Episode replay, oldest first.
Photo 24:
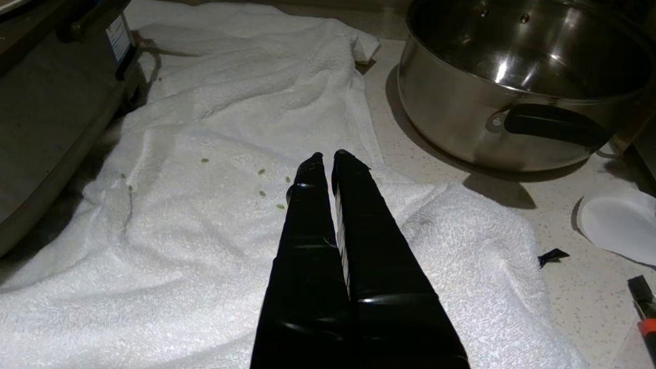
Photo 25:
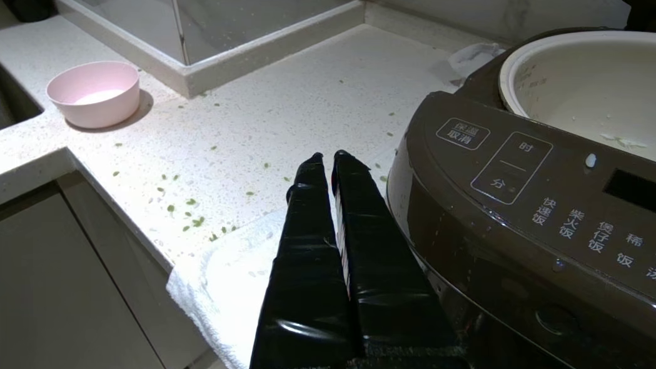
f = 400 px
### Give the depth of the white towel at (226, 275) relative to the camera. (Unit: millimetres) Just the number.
360

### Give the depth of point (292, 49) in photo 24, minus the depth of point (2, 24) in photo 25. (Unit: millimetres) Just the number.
-213

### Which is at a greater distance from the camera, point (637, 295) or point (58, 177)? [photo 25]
point (58, 177)

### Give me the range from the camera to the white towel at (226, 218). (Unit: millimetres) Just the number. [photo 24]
367

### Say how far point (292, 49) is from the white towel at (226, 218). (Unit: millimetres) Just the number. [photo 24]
283

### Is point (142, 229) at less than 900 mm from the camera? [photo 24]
Yep

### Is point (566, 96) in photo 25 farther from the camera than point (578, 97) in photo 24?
Nope

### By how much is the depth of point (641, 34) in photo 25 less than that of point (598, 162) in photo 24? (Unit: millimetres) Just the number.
120

